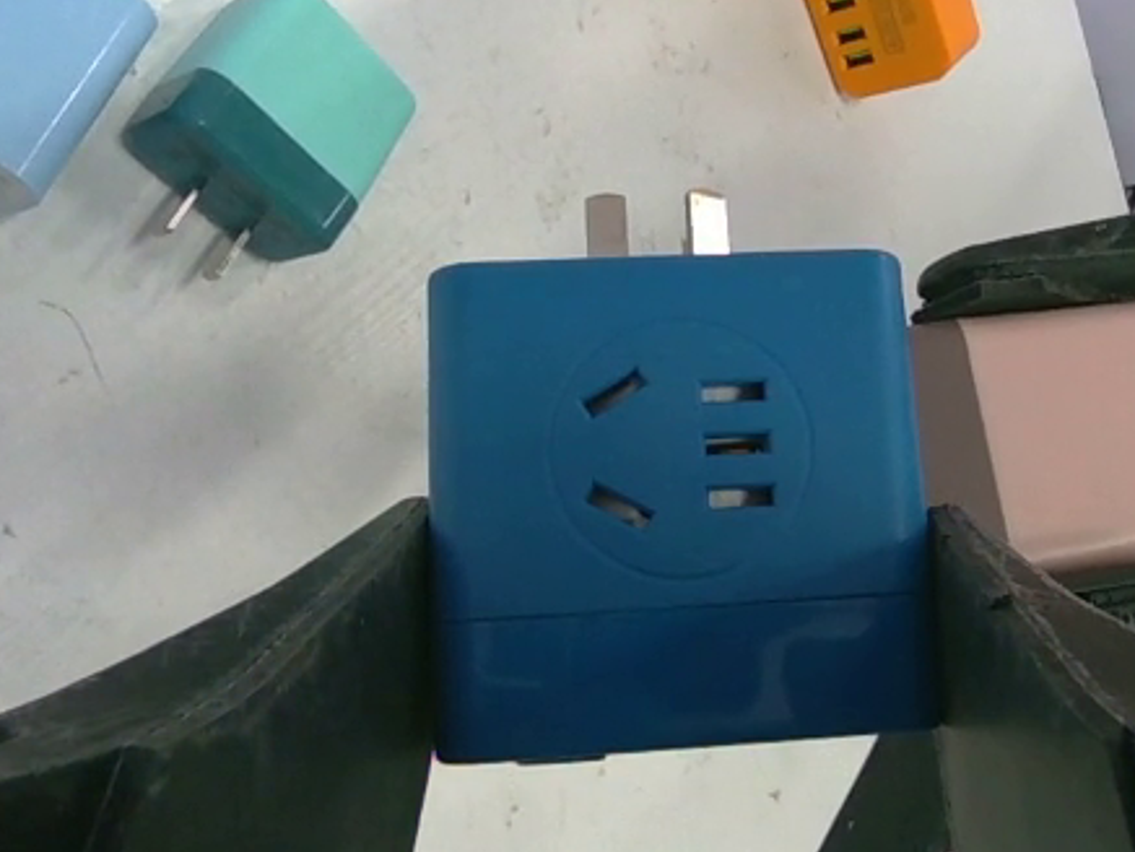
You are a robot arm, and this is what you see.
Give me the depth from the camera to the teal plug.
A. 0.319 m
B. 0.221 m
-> B
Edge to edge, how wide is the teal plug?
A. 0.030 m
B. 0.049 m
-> B
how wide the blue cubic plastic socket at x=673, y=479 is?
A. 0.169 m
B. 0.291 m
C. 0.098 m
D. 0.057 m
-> D
